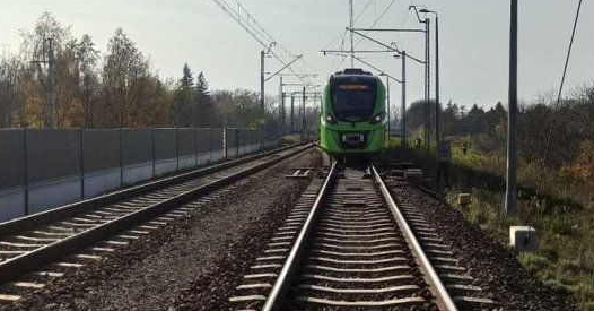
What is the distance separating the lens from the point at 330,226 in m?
13.6

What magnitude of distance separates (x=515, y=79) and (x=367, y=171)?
11.4 metres

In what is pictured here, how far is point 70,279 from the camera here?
9.06m

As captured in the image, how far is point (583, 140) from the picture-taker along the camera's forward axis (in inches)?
2090

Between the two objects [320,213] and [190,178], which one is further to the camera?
[190,178]

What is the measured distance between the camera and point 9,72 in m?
64.2

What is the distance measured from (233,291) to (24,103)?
5715 cm

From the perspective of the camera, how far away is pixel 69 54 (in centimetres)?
6117

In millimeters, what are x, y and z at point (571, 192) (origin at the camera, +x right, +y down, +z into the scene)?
(8812, 1189, 24438)

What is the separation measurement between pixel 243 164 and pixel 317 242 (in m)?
27.2

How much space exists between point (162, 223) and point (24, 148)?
706cm

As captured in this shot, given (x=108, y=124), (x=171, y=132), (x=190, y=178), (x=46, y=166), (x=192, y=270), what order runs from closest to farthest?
(x=192, y=270) → (x=46, y=166) → (x=190, y=178) → (x=171, y=132) → (x=108, y=124)

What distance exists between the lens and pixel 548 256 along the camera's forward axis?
39.5 feet

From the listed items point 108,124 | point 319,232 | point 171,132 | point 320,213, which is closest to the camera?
point 319,232

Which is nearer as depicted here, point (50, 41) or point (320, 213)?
point (320, 213)

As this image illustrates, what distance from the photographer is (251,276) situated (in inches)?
349

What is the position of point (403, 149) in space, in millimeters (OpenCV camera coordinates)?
(5923, -312, 42963)

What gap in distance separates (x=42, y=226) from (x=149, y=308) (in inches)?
282

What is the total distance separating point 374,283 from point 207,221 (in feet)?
22.1

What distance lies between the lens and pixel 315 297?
7.88 metres

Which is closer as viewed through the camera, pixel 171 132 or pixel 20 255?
pixel 20 255

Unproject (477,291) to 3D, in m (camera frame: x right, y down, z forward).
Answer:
(1.94, 1.46, 8.24)

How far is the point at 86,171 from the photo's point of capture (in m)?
24.7
